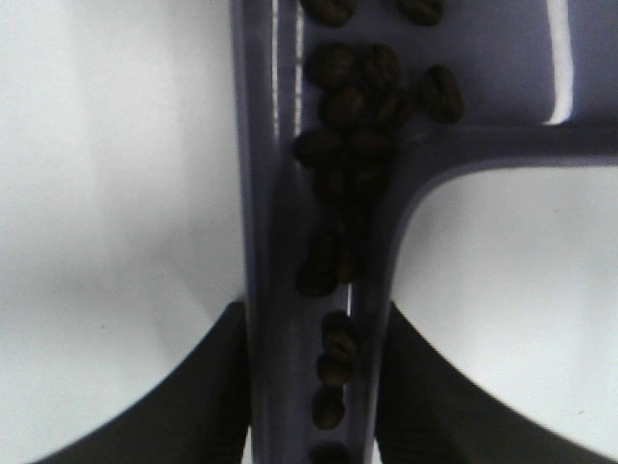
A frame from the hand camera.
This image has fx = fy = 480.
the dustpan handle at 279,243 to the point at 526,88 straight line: 0.064 metres
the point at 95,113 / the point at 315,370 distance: 0.080 metres
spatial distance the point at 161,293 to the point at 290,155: 0.052 metres
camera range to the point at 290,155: 0.104 metres
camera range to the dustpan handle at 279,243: 0.111 metres
